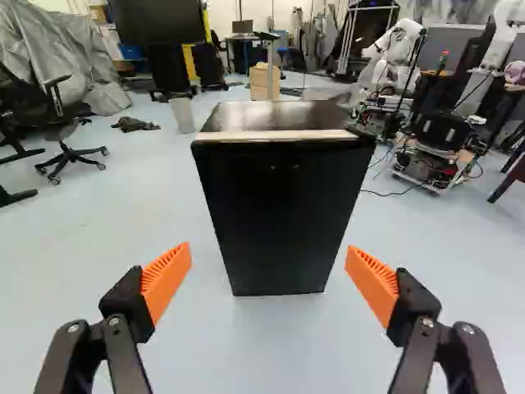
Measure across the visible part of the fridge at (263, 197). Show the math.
True size ≈ 45.7 cm
Edge pixels: (205, 198), (357, 196)
Size in pixels = √((357 − 205)² + (198 − 196)²) = 152 px
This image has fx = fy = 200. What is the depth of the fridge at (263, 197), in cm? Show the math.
Depth = focal length × true size ÷ size in pixels = 200 × 45.7 ÷ 152 = 60.1 cm
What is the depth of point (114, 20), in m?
3.186
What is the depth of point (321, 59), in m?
7.010
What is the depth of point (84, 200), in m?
1.591
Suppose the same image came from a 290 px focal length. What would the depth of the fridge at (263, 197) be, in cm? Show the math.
Depth = focal length × true size ÷ size in pixels = 290 × 45.7 ÷ 152 = 87.2 cm
